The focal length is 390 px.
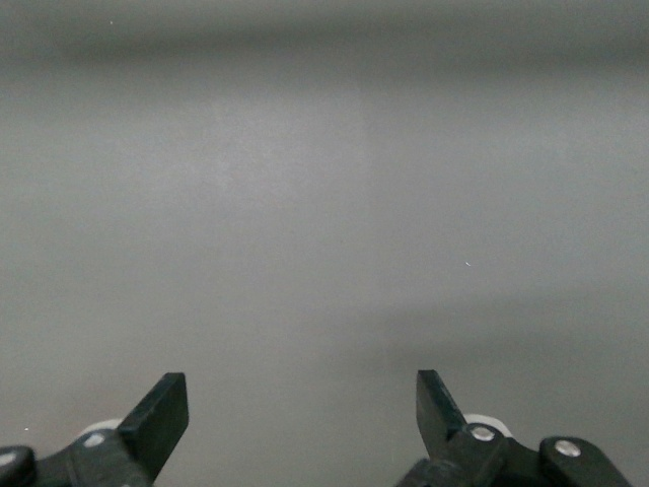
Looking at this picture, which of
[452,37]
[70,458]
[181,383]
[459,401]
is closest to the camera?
[70,458]

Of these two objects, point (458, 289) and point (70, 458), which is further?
point (458, 289)

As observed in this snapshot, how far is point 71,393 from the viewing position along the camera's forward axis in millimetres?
603

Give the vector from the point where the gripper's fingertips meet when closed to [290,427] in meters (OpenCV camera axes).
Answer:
(-0.047, 0.216, 0.442)

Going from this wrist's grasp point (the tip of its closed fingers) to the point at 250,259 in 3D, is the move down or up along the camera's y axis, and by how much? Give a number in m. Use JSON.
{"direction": "up", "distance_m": 0.045}

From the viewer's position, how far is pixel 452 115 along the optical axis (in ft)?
1.872

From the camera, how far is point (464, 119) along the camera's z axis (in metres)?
0.571

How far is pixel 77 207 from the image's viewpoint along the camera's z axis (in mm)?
581

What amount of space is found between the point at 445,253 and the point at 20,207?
0.638m

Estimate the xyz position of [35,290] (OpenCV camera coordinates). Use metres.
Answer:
(-0.443, 0.065, 0.591)

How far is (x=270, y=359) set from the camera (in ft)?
1.963

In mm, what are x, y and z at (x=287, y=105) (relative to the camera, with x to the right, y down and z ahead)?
(-58, -208, 570)

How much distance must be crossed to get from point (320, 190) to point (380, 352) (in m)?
0.261

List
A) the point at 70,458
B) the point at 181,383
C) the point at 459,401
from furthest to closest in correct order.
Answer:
the point at 459,401
the point at 181,383
the point at 70,458

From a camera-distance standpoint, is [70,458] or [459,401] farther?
[459,401]

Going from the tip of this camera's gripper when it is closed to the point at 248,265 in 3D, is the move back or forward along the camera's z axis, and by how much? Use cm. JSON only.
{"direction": "forward", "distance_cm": 42.3}

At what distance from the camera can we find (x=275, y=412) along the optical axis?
1.984 feet

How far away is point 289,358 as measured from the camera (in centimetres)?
59.8

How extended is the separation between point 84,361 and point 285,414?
1.048ft

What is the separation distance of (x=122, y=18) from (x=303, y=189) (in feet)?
1.172

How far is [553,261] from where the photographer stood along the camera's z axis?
58.6cm

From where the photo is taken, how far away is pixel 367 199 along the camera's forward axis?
580 millimetres

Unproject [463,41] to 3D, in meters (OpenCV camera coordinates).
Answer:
(0.196, -0.298, 0.562)

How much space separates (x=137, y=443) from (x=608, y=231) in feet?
2.209

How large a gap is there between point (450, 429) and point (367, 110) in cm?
52.2

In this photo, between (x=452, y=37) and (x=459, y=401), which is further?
(x=459, y=401)

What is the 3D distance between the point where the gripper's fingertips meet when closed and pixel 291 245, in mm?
428
